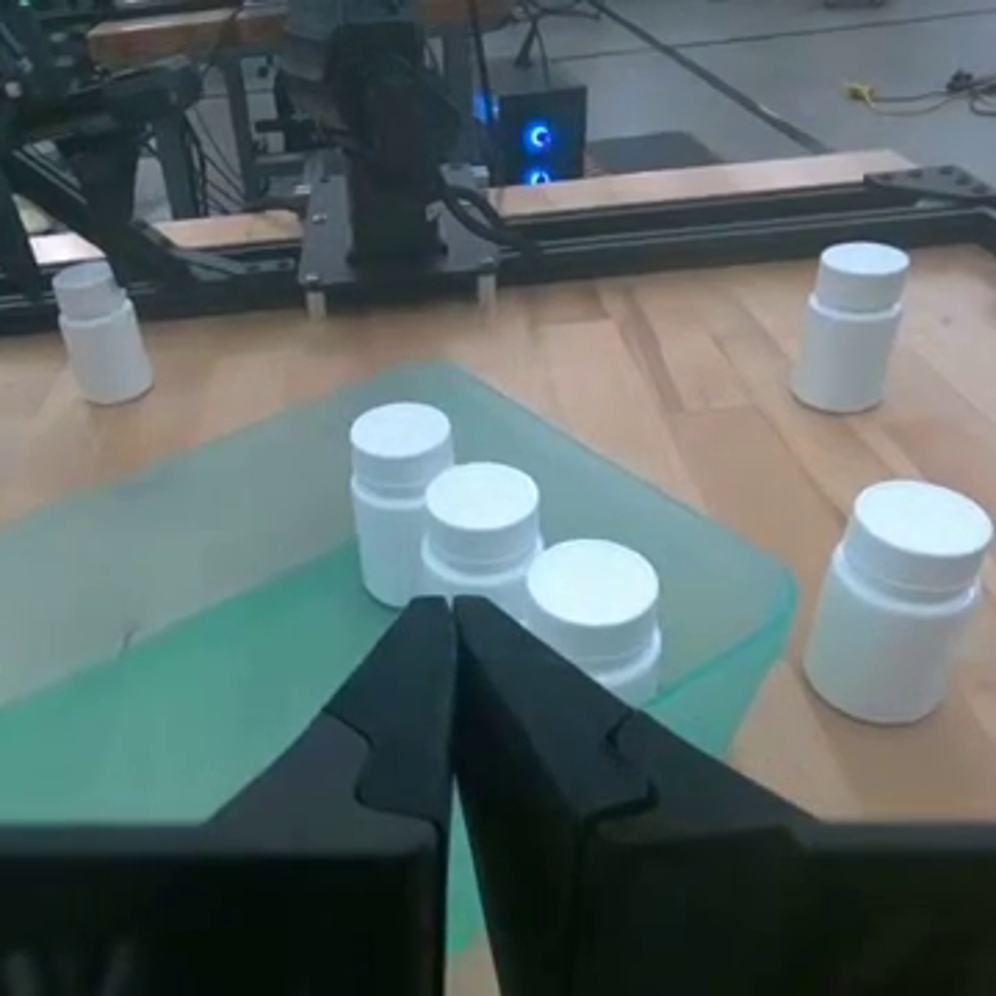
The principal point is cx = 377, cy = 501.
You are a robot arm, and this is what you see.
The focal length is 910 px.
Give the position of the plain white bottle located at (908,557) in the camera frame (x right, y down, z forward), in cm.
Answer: (15.1, 1.6, 25.3)
